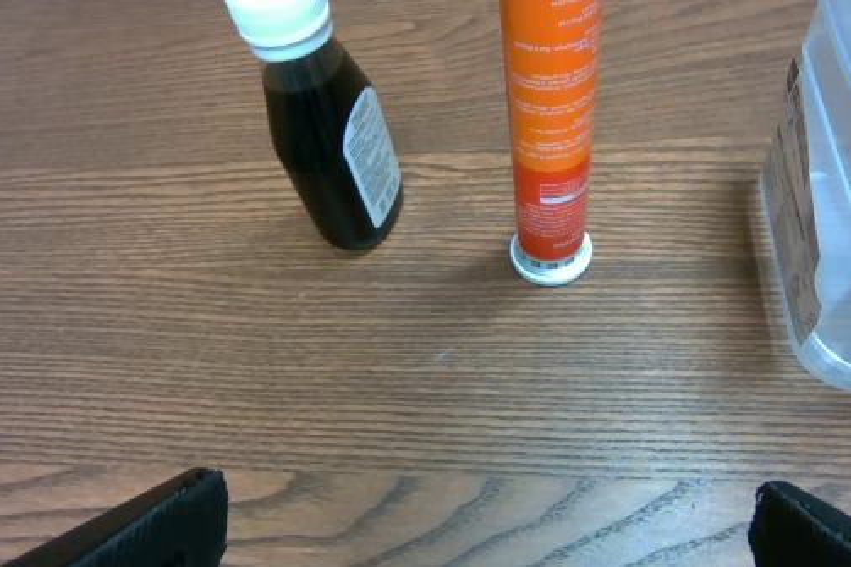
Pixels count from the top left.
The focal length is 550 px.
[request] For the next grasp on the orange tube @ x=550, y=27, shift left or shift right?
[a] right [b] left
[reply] a
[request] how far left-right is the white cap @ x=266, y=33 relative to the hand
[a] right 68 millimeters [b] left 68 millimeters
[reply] b
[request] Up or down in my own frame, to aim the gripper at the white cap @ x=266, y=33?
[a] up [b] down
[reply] a
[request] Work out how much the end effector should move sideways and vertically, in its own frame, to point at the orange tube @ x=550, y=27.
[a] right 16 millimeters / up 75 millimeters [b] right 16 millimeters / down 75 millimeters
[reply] a
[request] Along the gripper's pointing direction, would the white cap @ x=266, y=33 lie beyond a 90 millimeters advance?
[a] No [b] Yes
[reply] b
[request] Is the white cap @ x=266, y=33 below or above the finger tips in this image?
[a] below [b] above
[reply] b
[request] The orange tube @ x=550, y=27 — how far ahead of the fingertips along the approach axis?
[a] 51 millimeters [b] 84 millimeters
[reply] b
